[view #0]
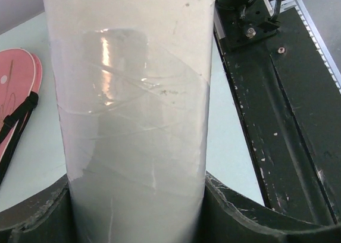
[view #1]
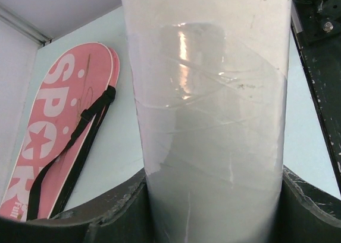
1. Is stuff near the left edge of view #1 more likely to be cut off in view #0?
Yes.
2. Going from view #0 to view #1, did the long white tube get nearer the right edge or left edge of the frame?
Right edge.
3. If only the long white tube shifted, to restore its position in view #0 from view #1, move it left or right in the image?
Left.
